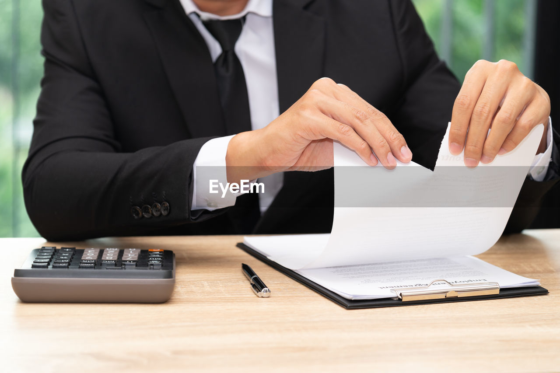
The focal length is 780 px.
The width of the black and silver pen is 1.1 cm.
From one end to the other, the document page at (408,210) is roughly 29.7 cm.
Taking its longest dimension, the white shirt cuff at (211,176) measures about 8.8 cm.
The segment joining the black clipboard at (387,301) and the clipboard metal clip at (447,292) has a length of 6.4 cm.
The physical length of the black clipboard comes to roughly 31.2 cm.
